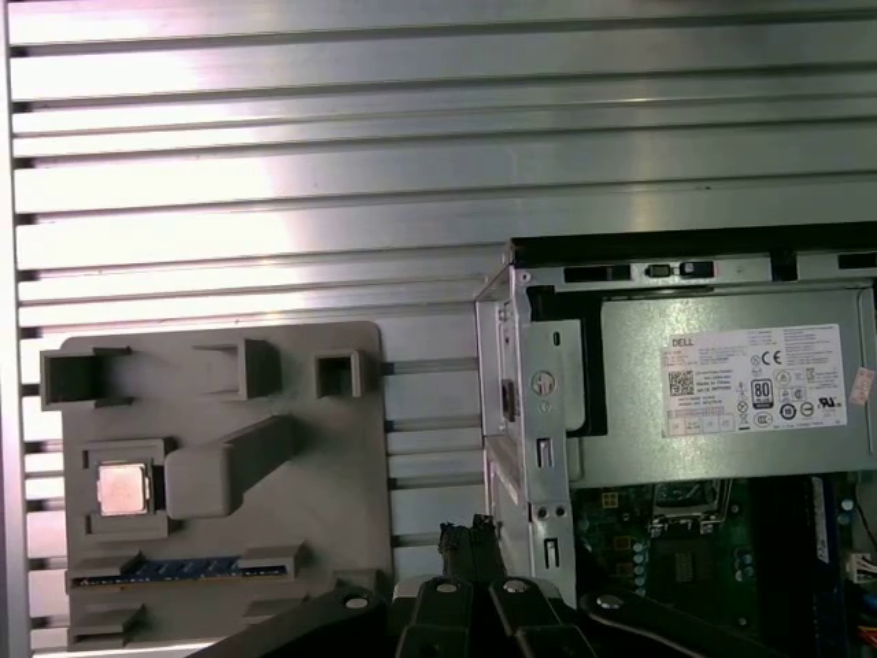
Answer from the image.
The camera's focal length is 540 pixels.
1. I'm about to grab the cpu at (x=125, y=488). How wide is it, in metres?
0.033 m
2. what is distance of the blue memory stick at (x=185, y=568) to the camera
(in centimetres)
35.0 cm
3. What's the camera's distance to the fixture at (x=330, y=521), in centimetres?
36.8 cm
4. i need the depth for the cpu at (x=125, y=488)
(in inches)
13.9 in
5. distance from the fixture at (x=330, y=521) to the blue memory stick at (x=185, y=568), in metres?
0.097 m
